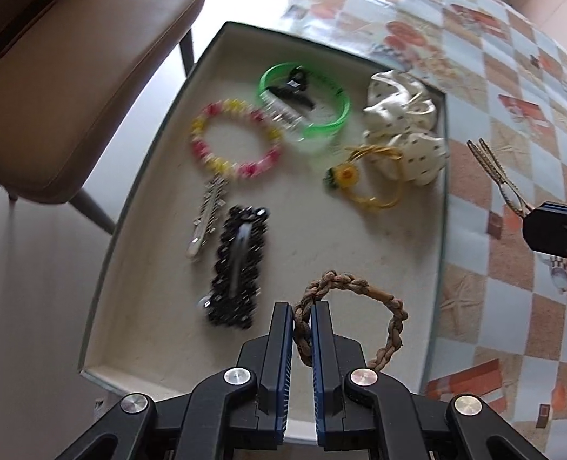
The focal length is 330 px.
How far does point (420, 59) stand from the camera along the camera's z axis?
1.043 feet

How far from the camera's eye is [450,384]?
0.723 ft

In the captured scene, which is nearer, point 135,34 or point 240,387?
point 240,387

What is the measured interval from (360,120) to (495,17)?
0.40 meters

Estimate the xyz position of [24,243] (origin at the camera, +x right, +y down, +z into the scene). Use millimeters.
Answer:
(-720, 39, 718)

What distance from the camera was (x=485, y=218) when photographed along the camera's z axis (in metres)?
0.27

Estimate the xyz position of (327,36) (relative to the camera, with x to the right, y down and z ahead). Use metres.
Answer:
(0.044, -0.203, 0.305)

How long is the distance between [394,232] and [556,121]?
1.166 feet

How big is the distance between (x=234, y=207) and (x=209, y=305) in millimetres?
69

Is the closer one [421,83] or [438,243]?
[438,243]

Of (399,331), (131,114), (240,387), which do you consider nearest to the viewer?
(240,387)

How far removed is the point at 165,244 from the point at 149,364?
0.08 metres

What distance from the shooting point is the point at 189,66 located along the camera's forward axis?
690 millimetres

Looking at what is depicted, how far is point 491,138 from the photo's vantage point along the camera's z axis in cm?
30.0

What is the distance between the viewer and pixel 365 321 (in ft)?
0.73

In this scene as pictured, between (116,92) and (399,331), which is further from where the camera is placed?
(116,92)

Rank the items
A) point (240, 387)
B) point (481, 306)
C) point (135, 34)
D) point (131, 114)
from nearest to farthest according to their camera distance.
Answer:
1. point (240, 387)
2. point (481, 306)
3. point (135, 34)
4. point (131, 114)

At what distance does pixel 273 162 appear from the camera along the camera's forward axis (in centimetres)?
23.9

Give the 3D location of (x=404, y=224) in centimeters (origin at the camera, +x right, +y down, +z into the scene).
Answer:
(9.5, -0.4, 24.9)

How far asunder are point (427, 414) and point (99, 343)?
0.623 ft

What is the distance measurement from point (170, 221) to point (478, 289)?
25.2 centimetres

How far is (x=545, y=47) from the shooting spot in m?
0.39

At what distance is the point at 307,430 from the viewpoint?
18.6 cm
